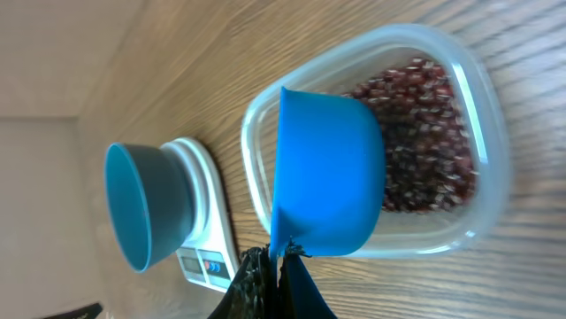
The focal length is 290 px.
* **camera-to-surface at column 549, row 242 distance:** 160 mm.
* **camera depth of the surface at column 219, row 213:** 365 mm.
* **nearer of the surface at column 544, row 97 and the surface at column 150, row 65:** The surface at column 544, row 97.
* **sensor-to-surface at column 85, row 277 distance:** 974 mm.
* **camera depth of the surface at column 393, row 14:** 204 mm.
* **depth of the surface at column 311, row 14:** 253 mm.
